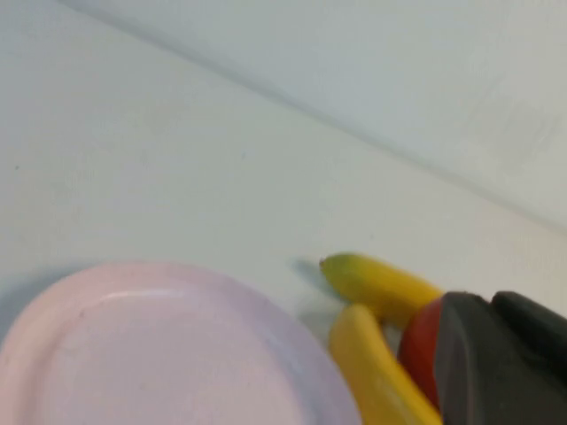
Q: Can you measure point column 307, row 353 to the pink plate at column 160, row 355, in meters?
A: 0.091m or so.
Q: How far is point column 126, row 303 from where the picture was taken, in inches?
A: Point column 126, row 303 sits about 12.1in away.
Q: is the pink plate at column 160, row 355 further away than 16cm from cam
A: Yes
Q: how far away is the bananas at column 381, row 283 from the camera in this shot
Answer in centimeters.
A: I'd estimate 41.1cm.
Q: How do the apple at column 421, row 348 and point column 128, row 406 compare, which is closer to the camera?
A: Point column 128, row 406 is closer.
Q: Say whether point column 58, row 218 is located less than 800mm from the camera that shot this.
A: Yes
